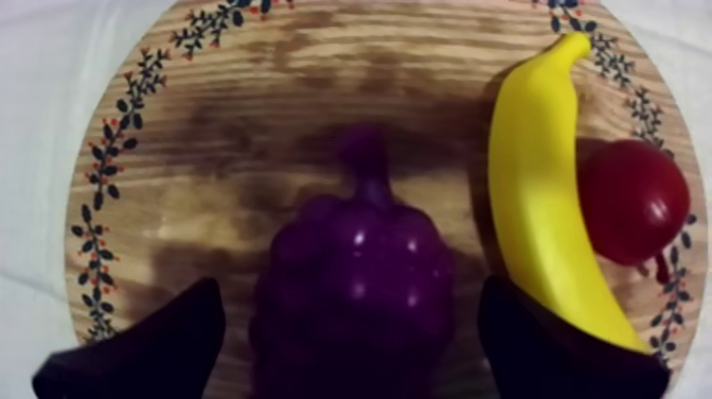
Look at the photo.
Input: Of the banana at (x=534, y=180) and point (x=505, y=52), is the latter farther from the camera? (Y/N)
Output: Y
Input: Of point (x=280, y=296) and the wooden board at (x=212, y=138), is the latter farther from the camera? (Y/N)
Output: Y
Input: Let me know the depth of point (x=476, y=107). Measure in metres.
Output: It's about 0.160 m away.
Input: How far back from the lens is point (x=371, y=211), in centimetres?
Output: Roughly 11.8 cm.
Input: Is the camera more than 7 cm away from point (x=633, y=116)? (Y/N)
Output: Y
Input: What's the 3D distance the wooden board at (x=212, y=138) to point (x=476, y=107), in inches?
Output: The distance is about 4.2 in.
